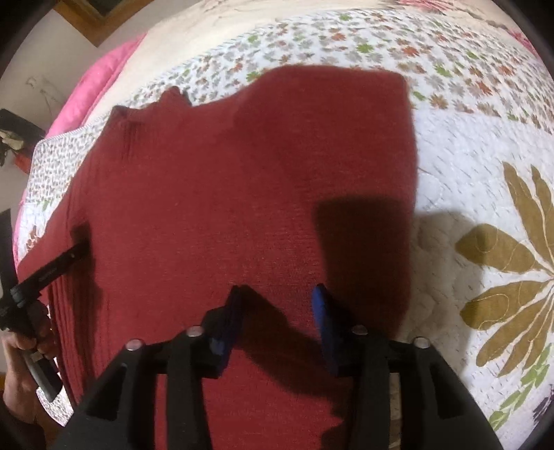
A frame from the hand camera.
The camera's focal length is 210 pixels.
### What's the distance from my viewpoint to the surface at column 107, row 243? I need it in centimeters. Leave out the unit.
16.7

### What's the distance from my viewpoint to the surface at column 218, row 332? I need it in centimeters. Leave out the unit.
7.8

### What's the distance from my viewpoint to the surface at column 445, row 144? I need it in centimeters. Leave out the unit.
8.2

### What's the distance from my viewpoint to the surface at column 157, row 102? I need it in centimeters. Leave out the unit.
19.1

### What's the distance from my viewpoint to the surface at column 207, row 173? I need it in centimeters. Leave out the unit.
14.1

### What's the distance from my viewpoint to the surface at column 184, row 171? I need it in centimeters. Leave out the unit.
15.0

